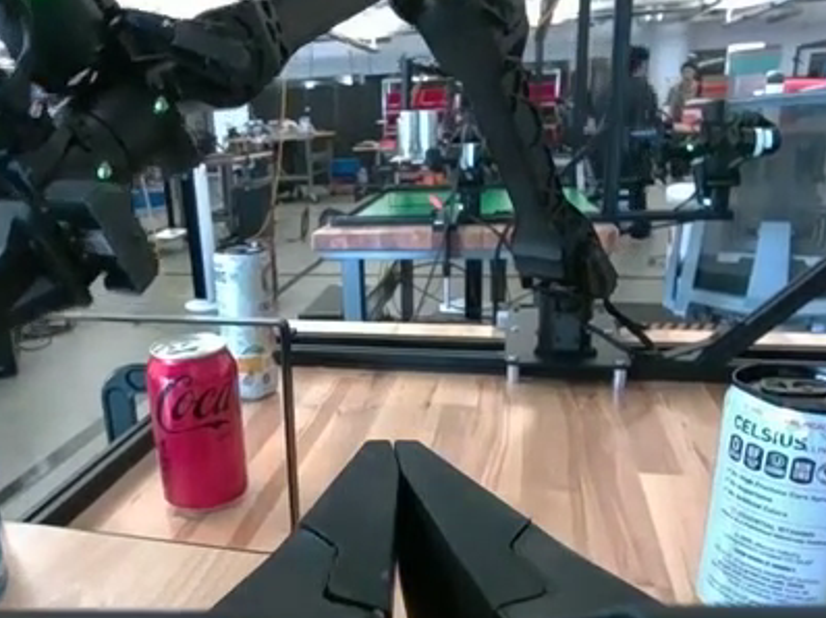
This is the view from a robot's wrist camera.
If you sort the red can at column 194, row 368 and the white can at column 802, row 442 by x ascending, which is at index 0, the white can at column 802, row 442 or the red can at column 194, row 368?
The red can
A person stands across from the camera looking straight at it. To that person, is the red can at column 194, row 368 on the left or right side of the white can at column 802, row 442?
Right
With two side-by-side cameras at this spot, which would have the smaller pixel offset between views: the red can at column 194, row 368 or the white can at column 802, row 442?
The red can
